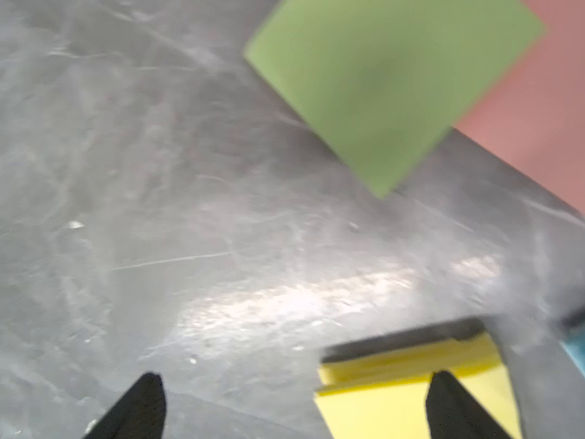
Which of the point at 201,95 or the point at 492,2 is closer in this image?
the point at 492,2

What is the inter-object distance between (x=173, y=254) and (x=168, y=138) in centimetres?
5.3

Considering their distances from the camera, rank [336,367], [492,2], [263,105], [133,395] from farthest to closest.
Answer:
1. [336,367]
2. [263,105]
3. [492,2]
4. [133,395]

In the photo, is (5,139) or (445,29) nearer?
(445,29)

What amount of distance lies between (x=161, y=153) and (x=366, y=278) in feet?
0.35

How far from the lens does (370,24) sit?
0.13 m

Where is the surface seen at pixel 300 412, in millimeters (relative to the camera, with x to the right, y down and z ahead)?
(4, 88, 190)

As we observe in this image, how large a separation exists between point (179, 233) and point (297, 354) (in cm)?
7.9

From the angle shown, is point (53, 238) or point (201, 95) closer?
point (201, 95)

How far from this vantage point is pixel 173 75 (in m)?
0.15

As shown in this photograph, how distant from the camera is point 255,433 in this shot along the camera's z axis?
19.9cm

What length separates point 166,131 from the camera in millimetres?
161

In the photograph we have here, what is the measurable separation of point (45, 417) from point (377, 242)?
0.22 m

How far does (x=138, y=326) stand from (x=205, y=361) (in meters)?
0.04

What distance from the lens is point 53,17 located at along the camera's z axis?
0.16 metres

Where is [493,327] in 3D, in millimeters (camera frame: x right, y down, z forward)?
(84, 41, 159)

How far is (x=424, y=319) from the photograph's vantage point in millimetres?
164

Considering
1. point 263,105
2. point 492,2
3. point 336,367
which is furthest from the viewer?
point 336,367

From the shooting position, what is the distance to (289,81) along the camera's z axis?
145mm

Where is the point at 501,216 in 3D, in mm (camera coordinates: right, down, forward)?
(81, -2, 145)

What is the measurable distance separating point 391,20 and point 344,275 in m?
0.10

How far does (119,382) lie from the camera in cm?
20.8

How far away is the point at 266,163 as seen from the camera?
0.16m
